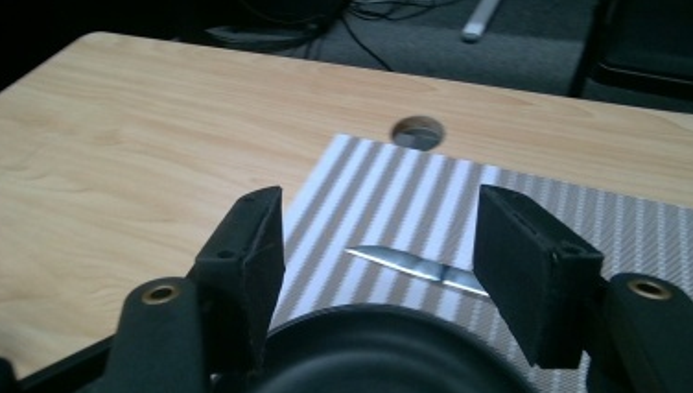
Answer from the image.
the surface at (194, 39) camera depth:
63 in.
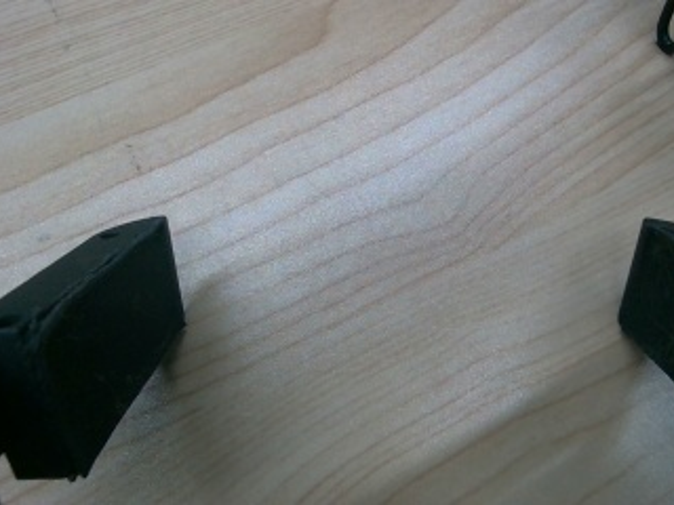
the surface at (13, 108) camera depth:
5 in.
